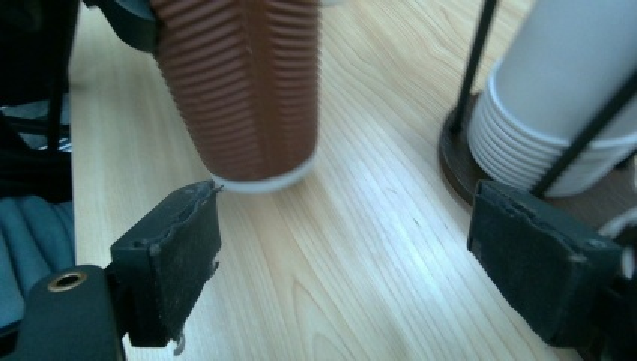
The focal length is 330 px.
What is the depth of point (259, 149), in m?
0.146
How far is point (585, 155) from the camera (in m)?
0.148
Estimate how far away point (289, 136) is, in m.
0.147
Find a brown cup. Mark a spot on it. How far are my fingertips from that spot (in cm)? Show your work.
Where the fingertips would meet: at (343, 199), depth ~ 11.2 cm
Brown cup: at (238, 53), depth ~ 11.5 cm
Ahead = object depth - fingertip depth = 11.5 - 11.2 = 0.3 cm
Right of the fingertips ~ -3.7 cm
Down from the fingertips ~ -5.1 cm
Straight-line distance = sqrt(ahead**2 + right**2 + down**2) = sqrt(0.3**2 + (-3.7)**2 + (-5.1)**2) = 6.3 cm
